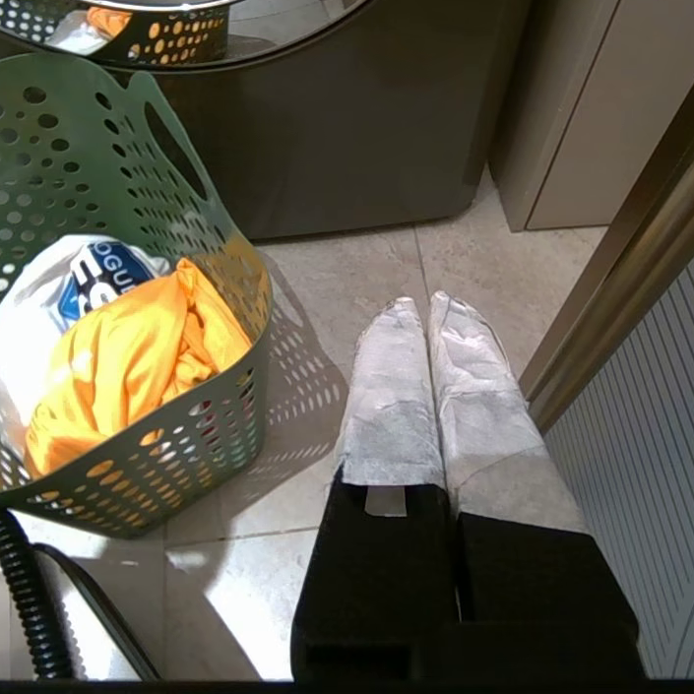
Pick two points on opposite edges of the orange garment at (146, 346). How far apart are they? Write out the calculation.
Real span ~ 21.1 cm
Endpoints: (31, 416), (223, 301)
Span in pixels = sqrt((223 - 31)**2 + (416 - 301)**2) = 224 px
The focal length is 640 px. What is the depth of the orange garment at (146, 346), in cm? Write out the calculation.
Distance = focal length * real span / span in pixels = 640 * 21.1 / 224 = 60.3 cm
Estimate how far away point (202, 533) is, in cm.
68.2
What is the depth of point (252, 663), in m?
0.622
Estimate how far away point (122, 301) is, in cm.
62.1
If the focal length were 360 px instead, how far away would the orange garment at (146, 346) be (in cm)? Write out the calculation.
Distance = focal length * real span / span in pixels = 360 * 21.1 / 224 = 33.9 cm
